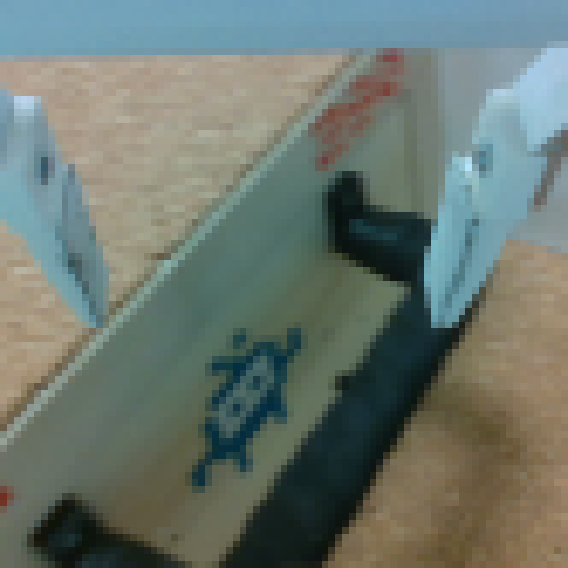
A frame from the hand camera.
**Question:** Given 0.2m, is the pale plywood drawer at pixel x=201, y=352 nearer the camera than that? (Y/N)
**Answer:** N

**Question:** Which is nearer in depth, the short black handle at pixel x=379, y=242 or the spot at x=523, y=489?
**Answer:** the short black handle at pixel x=379, y=242

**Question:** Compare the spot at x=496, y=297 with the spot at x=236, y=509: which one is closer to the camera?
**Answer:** the spot at x=236, y=509

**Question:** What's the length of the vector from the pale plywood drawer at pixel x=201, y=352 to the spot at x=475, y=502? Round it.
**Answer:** 0.20m

